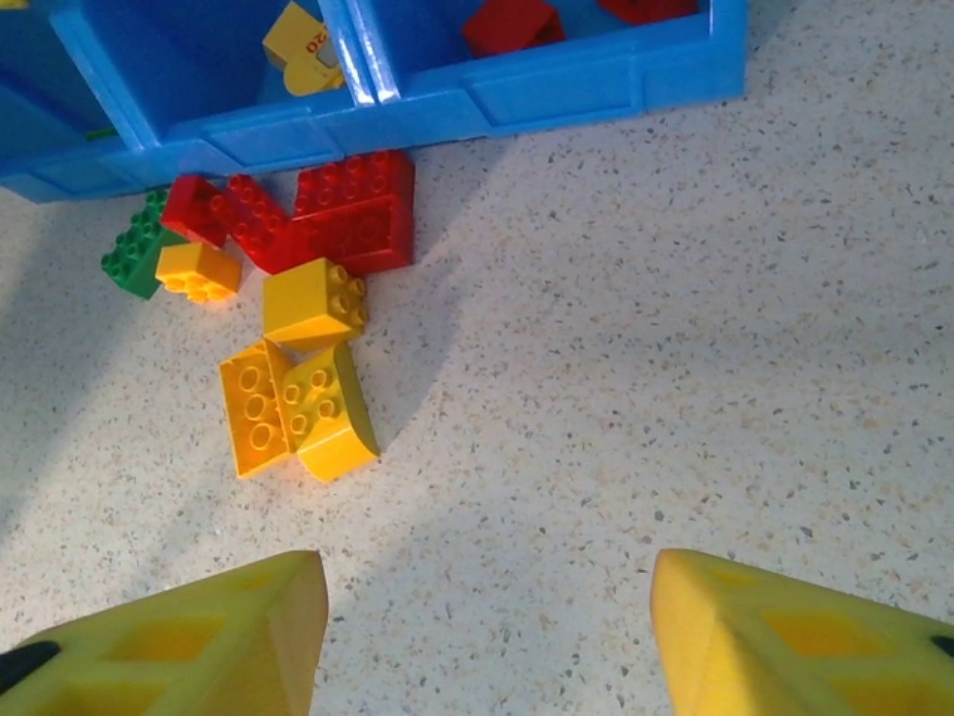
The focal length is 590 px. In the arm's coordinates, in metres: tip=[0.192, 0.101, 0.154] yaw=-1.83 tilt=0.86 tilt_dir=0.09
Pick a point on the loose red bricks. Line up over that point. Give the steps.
Loose red bricks: at (336, 208)
Where the gripper would land: (627, 570)
Gap right in the picture ≈ -0.129 m
Gap up in the picture ≈ 0.177 m
Picture right, in the arm's axes = (cos(yaw), sin(yaw)) = (cos(-1.83), sin(-1.83)) = (-0.256, -0.967)
Picture up, in the arm's axes = (-sin(yaw), cos(yaw)) = (0.967, -0.256)
Move = gap right × picture right + gap up × picture up = -0.129 × (-0.256, -0.967) + 0.177 × (0.967, -0.256) = (0.204, 0.079) m
New position = tip + move = (0.192, 0.101) + (0.204, 0.079) = (0.396, 0.180) m
Length of the move = √(0.204² + 0.079²) = 0.219 m
Lined up to begin with (within 0.02 m)? 0.219 ≥ 0.02, so no
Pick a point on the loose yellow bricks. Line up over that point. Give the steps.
Loose yellow bricks: at (297, 403)
Where the gripper would land: (627, 570)
Gap right in the picture ≈ -0.144 m
Gap up in the picture ≈ 0.076 m
Picture right, in the arm's axes = (cos(yaw), sin(yaw)) = (cos(-1.83), sin(-1.83)) = (-0.256, -0.967)
Picture up, in the arm's axes = (-sin(yaw), cos(yaw)) = (0.967, -0.256)
Move = gap right × picture right + gap up × picture up = -0.144 × (-0.256, -0.967) + 0.076 × (0.967, -0.256) = (0.110, 0.120) m
New position = tip + move = (0.192, 0.101) + (0.110, 0.120) = (0.302, 0.221) m
Length of the move = √(0.110² + 0.120²) = 0.163 m
Lined up to begin with (within 0.02 m)? 0.163 ≥ 0.02, so no
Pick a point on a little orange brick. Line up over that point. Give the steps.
Little orange brick: at (196, 272)
Where the gripper would land: (627, 570)
Gap right in the picture ≈ -0.214 m
Gap up in the picture ≈ 0.154 m
Picture right, in the arm's axes = (cos(yaw), sin(yaw)) = (cos(-1.83), sin(-1.83)) = (-0.256, -0.967)
Picture up, in the arm's axes = (-sin(yaw), cos(yaw)) = (0.967, -0.256)
Move = gap right × picture right + gap up × picture up = -0.214 × (-0.256, -0.967) + 0.154 × (0.967, -0.256) = (0.204, 0.168) m
New position = tip + move = (0.192, 0.101) + (0.204, 0.168) = (0.396, 0.269) m
Length of the move = √(0.204² + 0.168²) = 0.264 m
Lined up to begin with (within 0.02 m)? 0.264 ≥ 0.02, so no
